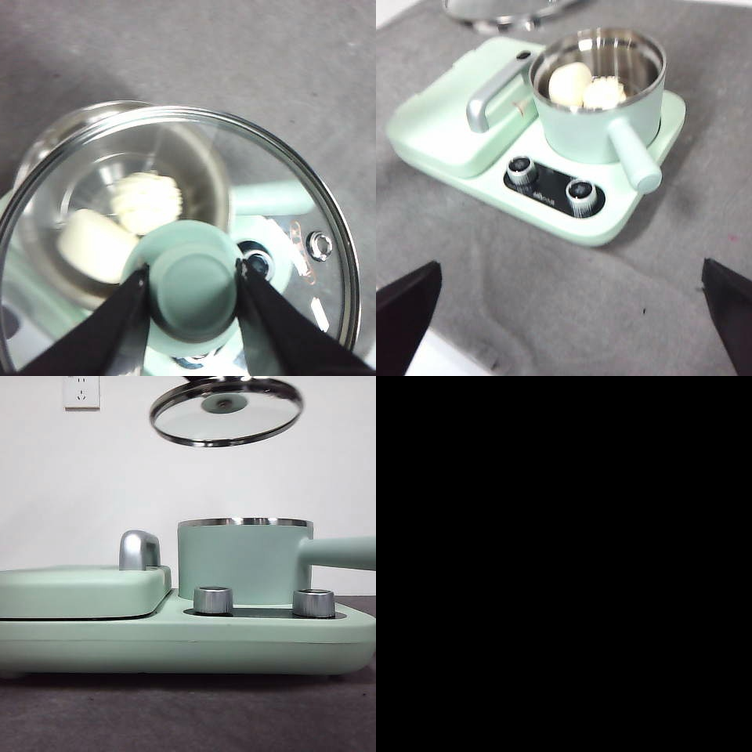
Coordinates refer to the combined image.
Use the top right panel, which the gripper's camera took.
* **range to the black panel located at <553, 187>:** 41.3 cm
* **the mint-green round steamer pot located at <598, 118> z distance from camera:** 36.7 cm
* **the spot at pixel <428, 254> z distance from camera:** 44.9 cm
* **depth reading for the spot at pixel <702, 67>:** 59.9 cm
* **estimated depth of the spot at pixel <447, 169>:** 44.3 cm
